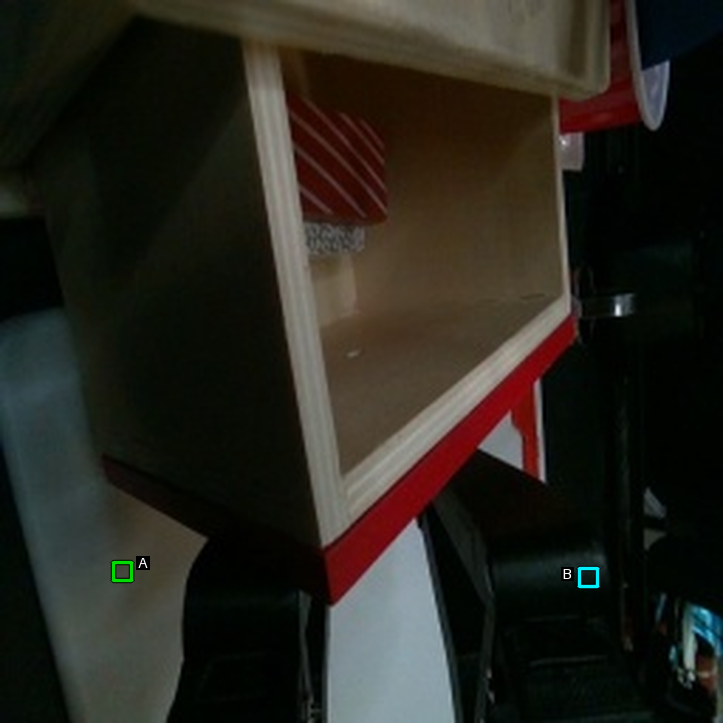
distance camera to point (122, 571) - 5 inches.
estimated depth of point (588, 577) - 3 inches.
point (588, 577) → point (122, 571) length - 4 inches.
